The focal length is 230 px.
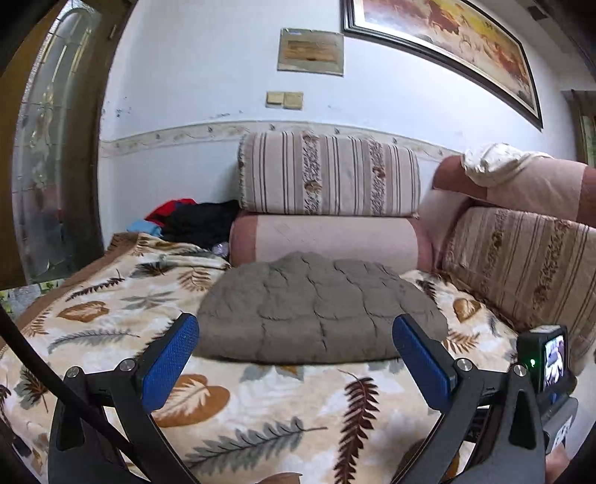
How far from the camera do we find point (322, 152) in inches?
32.35

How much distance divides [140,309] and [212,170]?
73.7 centimetres

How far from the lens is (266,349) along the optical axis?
0.354m

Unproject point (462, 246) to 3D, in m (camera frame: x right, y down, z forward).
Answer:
(0.650, -0.009, 0.724)

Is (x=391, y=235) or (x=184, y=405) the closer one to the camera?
(x=184, y=405)

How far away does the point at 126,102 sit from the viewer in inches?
32.48

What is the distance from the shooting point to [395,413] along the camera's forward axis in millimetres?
265

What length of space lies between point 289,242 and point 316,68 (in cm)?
86.2

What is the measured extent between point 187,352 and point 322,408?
29.0cm

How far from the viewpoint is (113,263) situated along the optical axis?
2.129 feet

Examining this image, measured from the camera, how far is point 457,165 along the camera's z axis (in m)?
0.840

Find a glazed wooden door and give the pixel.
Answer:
(48, 149)

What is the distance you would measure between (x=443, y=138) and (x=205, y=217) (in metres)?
1.301

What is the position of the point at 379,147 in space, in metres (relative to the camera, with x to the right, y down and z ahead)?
(0.348, -0.422, 0.851)

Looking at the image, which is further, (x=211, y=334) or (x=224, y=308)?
(x=224, y=308)

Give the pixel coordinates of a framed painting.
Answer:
(443,45)

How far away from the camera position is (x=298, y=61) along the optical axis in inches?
33.01

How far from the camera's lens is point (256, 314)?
0.386 meters

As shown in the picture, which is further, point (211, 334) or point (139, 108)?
point (139, 108)
